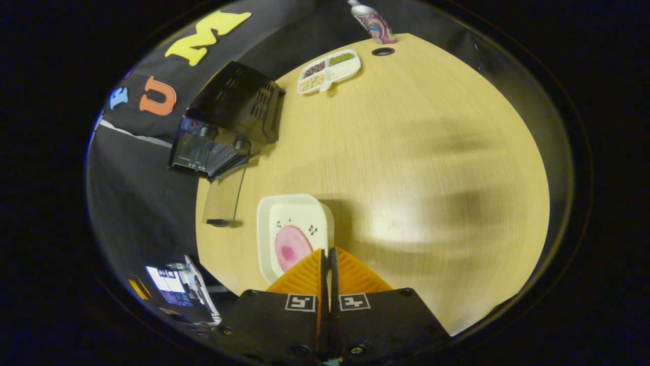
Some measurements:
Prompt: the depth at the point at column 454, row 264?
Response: Approximately 67 mm.

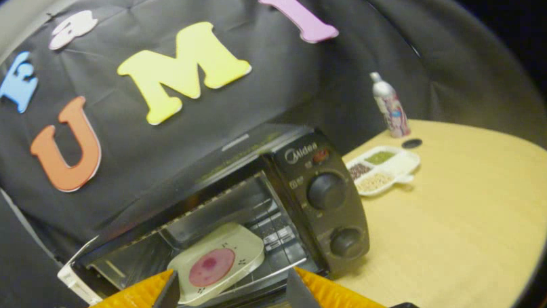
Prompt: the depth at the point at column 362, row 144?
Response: Approximately 794 mm.

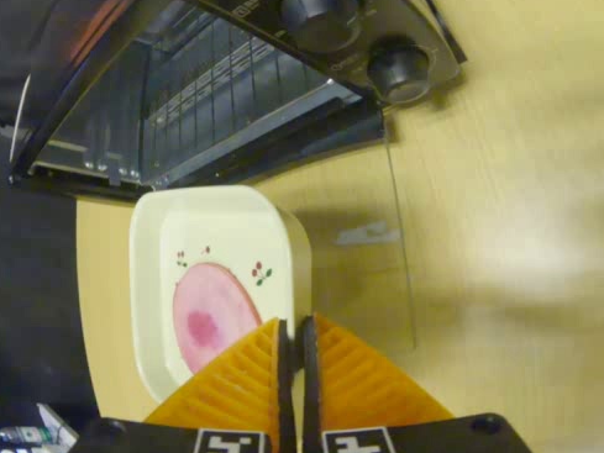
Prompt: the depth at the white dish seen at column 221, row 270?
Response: Approximately 192 mm.

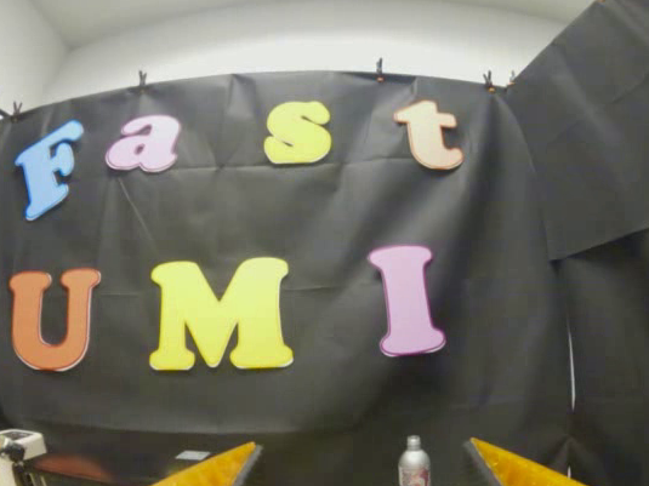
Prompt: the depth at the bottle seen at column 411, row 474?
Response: Approximately 683 mm.

